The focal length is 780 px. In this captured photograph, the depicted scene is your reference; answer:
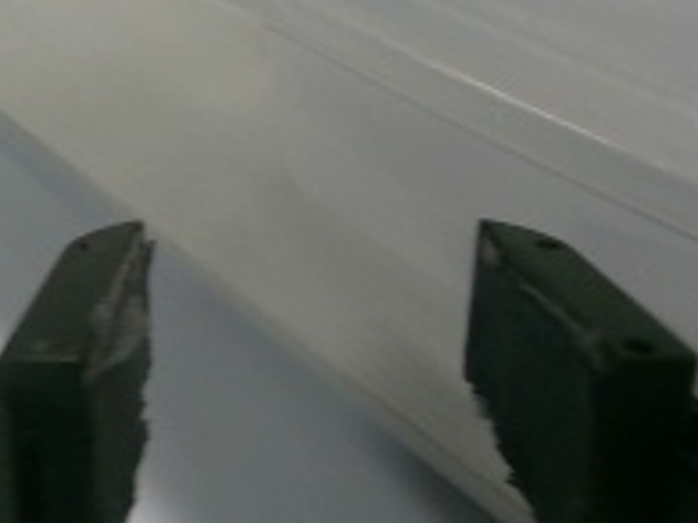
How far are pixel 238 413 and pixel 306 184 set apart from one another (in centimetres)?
5.5

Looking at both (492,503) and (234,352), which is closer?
(492,503)

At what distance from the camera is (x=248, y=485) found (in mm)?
158

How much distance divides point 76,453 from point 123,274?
0.076 feet

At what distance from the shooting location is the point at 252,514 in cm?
15.5

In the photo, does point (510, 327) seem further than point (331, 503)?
No

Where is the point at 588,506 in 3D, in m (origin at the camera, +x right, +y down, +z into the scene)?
(0.023, 0.024, 0.080)

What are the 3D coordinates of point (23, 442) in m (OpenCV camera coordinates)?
(-0.031, 0.017, 0.070)

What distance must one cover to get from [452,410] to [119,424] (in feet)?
0.282

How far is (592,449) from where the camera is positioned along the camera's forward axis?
0.255ft

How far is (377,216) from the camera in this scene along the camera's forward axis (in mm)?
178

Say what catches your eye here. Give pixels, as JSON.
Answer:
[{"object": "translucent plastic tub", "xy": [638, 44]}]

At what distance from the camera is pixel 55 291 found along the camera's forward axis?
0.268ft

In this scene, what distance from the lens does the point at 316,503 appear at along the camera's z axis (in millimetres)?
157

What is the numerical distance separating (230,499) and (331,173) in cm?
7.7

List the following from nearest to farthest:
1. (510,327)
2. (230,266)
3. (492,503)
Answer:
(510,327) < (492,503) < (230,266)

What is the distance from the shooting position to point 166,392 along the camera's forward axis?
170mm

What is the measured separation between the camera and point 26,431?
0.070 m
